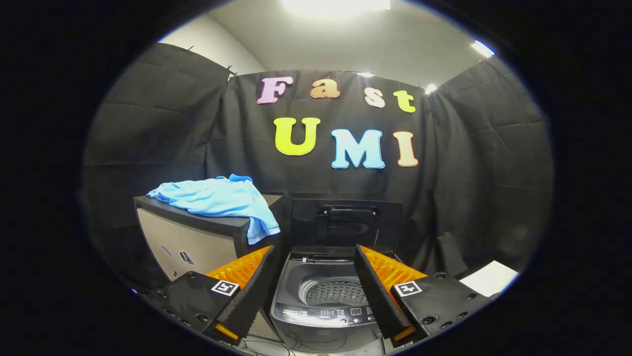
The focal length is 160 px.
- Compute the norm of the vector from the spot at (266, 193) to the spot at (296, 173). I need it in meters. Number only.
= 0.257
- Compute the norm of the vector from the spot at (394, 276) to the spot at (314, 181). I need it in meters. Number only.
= 0.975
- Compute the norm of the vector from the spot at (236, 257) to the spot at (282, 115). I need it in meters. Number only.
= 1.111
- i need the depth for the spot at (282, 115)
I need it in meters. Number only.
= 1.062
